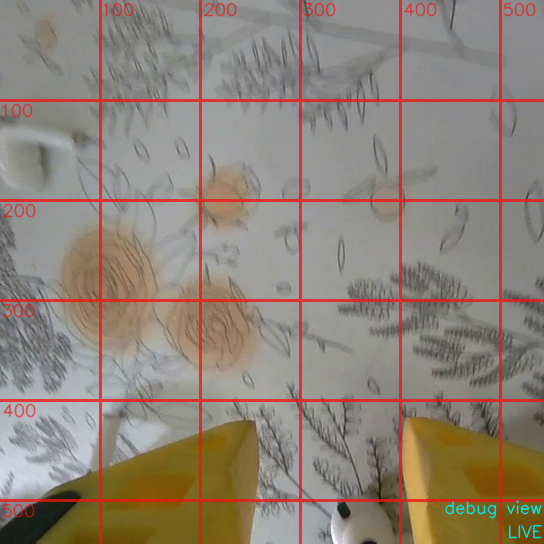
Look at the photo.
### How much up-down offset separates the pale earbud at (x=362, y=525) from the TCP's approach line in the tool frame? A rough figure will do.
Target offset 4 cm down.

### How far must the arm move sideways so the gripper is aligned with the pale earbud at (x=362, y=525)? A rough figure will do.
My estimate is 1 cm right.

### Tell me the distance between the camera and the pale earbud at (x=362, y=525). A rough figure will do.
Somewhere near 12 cm.

